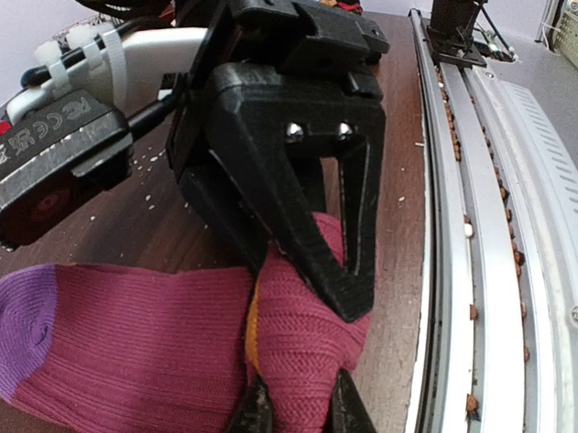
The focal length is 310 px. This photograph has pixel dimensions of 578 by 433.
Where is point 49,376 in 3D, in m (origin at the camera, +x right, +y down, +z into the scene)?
(-0.110, 0.072, 0.098)

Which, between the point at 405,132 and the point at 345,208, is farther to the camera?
the point at 405,132

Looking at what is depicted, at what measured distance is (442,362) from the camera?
0.355 feet

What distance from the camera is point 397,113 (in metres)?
0.224

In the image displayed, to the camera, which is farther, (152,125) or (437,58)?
(437,58)

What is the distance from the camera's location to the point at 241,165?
85mm

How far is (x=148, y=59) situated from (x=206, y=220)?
0.218 ft

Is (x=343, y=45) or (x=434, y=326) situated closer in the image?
(x=343, y=45)

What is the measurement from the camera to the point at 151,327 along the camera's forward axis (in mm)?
115

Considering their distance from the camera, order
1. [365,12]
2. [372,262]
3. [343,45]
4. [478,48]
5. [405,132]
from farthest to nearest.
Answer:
1. [365,12]
2. [478,48]
3. [405,132]
4. [372,262]
5. [343,45]

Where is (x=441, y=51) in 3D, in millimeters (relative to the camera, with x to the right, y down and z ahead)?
(175, -193, 292)

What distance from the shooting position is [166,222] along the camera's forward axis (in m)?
0.167

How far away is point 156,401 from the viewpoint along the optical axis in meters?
0.096

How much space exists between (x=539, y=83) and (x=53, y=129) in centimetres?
45.0

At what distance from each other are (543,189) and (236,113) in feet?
0.670

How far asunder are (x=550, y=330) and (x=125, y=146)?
7.44 inches

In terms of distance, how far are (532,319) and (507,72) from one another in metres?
0.320

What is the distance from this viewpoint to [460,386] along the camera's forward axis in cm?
9.9

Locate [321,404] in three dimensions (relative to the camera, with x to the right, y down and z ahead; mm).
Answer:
(8, 49, 70)

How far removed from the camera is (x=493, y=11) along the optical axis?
0.422 meters

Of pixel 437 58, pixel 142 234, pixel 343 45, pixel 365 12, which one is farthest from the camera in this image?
pixel 365 12

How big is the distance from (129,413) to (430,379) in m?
0.122

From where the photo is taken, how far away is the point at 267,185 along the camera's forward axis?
8.4 centimetres
